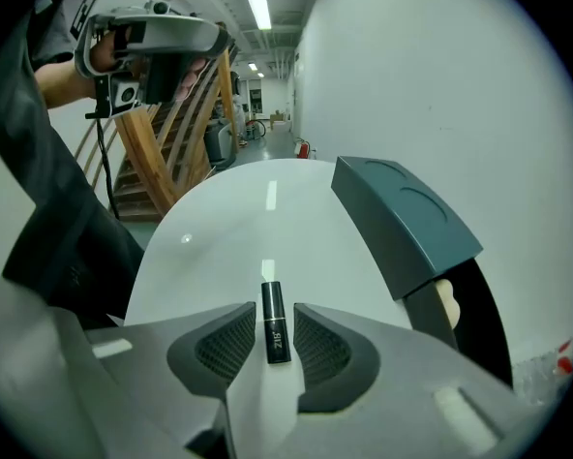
<question>Please tell me whether the surface at (361,181) or the surface at (300,293) is farther from the camera.</question>
<answer>the surface at (361,181)</answer>
<question>the surface at (286,232) vs the surface at (351,121), which is further away</question>
<answer>the surface at (351,121)</answer>
<question>I'm checking: the surface at (348,291) further than 7 centimetres from the camera?</question>
<answer>yes</answer>
<question>Could you check if the surface at (287,322) is closer to the camera than 27 centimetres?</question>
<answer>yes</answer>
<question>How far back from the lens is the surface at (219,297), in centimeters? No need to be exact.</question>
<answer>14 centimetres</answer>
<question>What's the spatial distance between the surface at (361,181) and the surface at (287,322), in centimeters? No need to be exact.</question>
<answer>21 centimetres</answer>
<question>How far apart, point to point, are the surface at (286,232) and the surface at (351,121), in centimeters? No need to be exact.</question>
<answer>80 centimetres</answer>
